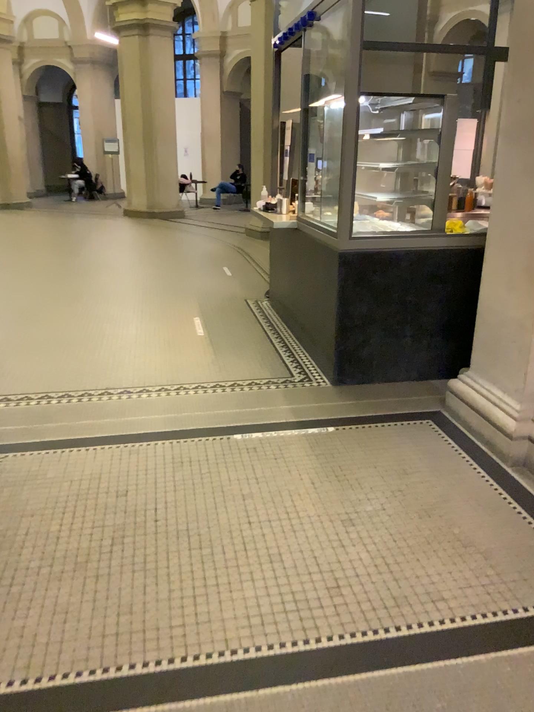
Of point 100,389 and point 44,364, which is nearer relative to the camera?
point 100,389

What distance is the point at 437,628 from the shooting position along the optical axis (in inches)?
79.0

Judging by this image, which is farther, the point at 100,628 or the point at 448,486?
the point at 448,486

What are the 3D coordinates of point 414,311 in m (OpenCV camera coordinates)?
(1.02, -0.25, 4.06)

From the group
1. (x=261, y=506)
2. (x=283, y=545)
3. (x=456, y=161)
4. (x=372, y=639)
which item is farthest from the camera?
(x=456, y=161)

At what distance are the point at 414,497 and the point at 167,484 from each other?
46.7 inches

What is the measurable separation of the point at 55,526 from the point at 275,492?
0.99 metres

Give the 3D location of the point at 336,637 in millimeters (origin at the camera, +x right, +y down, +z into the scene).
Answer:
(235, 961, 1971)

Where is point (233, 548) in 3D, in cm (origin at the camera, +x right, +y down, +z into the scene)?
(-13, 81, 242)

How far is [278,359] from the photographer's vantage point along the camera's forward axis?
4645 millimetres

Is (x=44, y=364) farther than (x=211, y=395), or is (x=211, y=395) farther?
(x=44, y=364)

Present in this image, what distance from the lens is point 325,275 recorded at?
4.35 m

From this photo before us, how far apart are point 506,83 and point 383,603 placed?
2587 mm

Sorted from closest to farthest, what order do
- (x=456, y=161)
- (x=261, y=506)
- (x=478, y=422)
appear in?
(x=261, y=506), (x=478, y=422), (x=456, y=161)

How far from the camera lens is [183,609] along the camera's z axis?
2090 mm

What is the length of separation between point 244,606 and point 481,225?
267 centimetres

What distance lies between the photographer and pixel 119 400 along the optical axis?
387 cm

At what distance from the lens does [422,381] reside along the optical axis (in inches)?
165

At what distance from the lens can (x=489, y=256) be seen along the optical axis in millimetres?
3266

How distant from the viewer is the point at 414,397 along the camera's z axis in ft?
12.9

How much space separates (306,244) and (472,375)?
173 cm

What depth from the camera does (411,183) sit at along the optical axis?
4.53 meters

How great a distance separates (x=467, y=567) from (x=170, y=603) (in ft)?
3.76
